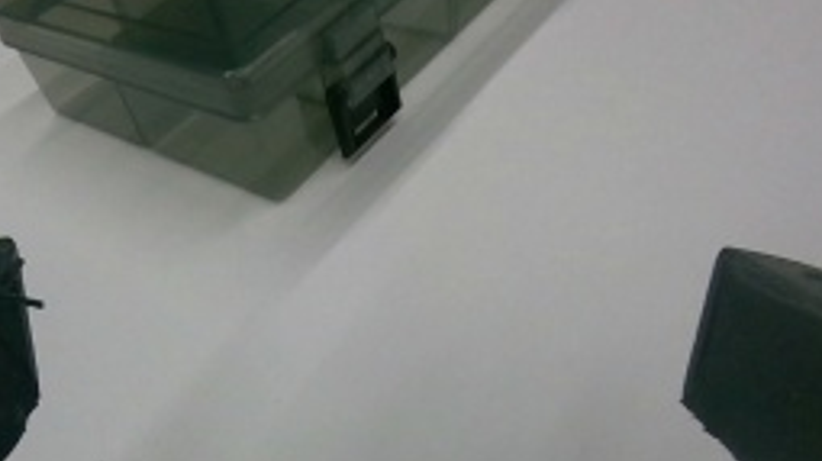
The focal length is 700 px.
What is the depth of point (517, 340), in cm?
16.4
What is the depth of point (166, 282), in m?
0.203
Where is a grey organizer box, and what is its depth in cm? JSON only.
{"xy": [249, 49], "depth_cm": 18.6}
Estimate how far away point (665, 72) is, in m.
0.216
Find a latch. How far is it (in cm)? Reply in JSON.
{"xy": [359, 53], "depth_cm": 19.9}
